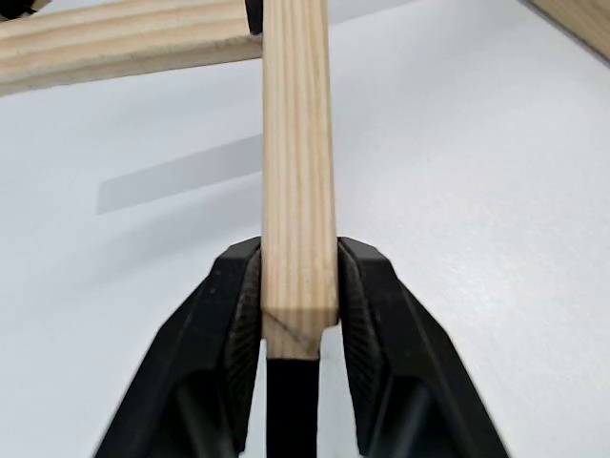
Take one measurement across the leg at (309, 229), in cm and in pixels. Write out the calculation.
Physical size ≈ 2.1 cm
Edges: (263, 229), (335, 229)
Size in the image = 335 − 263 = 72 px
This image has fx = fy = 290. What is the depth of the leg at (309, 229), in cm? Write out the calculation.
Depth = focal length × physical size / size in the image = 290 × 2.1 / 72 = 8.5 cm
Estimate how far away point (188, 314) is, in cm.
6.2
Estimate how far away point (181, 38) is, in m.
0.12
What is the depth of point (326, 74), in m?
0.10
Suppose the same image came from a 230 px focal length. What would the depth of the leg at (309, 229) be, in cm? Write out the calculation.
Depth = focal length × physical size / size in the image = 230 × 2.1 / 72 = 6.7 cm
